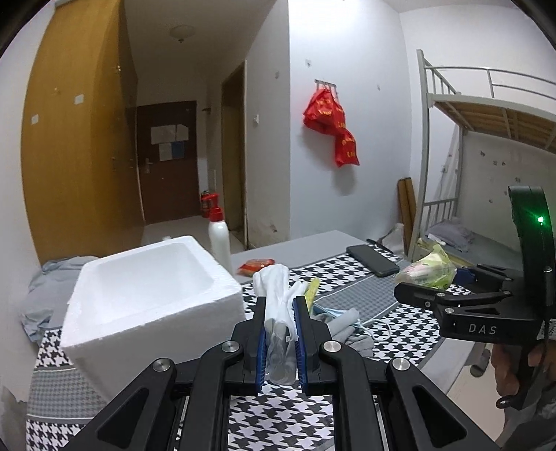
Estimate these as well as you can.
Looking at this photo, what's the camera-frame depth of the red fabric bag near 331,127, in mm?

About 1446 millimetres

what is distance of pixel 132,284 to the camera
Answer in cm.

About 26.2 centimetres

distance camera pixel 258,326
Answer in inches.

About 3.3 inches

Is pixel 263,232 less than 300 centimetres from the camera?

Yes

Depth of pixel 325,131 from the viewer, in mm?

About 1484 millimetres

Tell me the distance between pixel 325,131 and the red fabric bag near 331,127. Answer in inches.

About 2.4 inches

